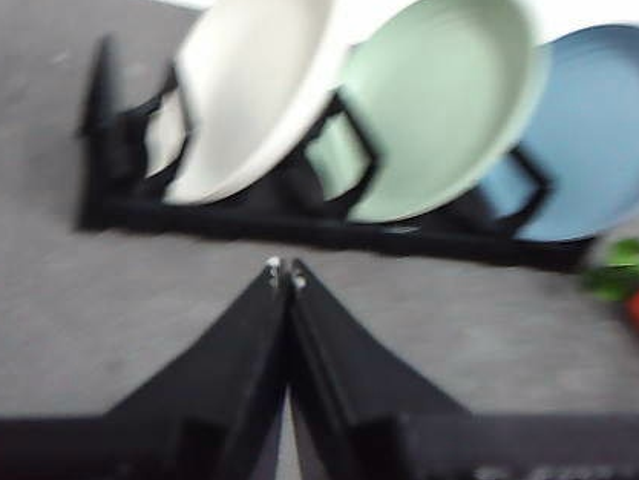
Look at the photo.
The arm's lateral step to align the jaws with the green plate located at (443,86) is 12.1 cm to the right.
Along the tool axis, the green plate located at (443,86) sits beyond the tool tip by 39.9 cm.
